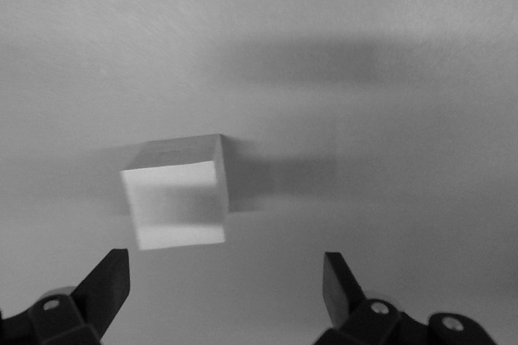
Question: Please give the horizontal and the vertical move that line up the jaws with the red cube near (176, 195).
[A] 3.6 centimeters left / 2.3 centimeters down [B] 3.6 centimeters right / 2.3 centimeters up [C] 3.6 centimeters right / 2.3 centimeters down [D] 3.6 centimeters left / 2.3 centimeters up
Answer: D

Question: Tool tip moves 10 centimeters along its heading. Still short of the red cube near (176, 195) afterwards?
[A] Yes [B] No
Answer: B

